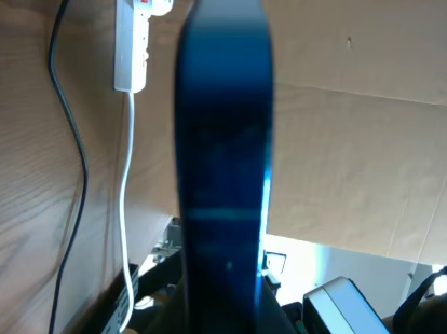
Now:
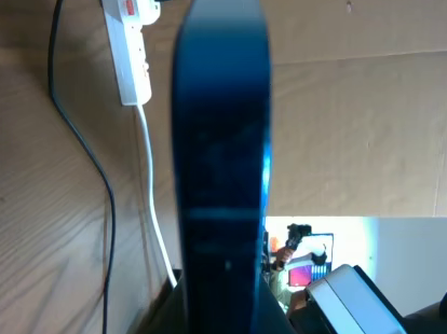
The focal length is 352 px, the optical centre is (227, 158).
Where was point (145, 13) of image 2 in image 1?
[158, 4]
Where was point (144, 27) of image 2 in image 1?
[152, 17]
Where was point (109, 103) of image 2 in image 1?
[102, 85]
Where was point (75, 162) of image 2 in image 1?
[57, 137]
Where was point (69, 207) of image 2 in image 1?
[41, 181]
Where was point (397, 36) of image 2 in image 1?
[388, 80]
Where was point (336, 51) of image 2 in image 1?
[328, 81]
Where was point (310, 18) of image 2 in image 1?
[310, 45]
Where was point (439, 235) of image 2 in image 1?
[385, 274]
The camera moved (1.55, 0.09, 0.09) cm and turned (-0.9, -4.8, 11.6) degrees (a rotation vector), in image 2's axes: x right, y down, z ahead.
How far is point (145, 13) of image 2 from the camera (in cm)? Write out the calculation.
Match in image 1: (158, 4)
Lens distortion: small
Corrected for the turn = (158, 4) rotated by (0.9, 4.8, -11.6) degrees = (158, 14)
Shift in x = 158 − 145 = 13 px
Pixels from centre = 158 − 227 = -69 px
Depth = (focal length × move right − pixels from centre × move ahead) ÷ shift = (352 × 1.55 − (-69) × 0.09) ÷ 13 = (545.6 − (-6.21)) ÷ 13 = 551.81 ÷ 13 = 42.4 cm
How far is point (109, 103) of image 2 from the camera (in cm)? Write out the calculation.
Match in image 1: (102, 85)
Lens distortion: small
Corrected for the turn = (102, 85) rotated by (0.9, 4.8, -11.6) degrees = (122, 104)
Shift in x = 122 − 109 = 13 px
Pixels from centre = 122 − 227 = -105 px
Depth = (focal length × move right − pixels from centre × move ahead) ÷ shift = (352 × 1.55 − (-105) × 0.09) ÷ 13 = (545.6 − (-9.45)) ÷ 13 = 555.05 ÷ 13 = 42.7 cm
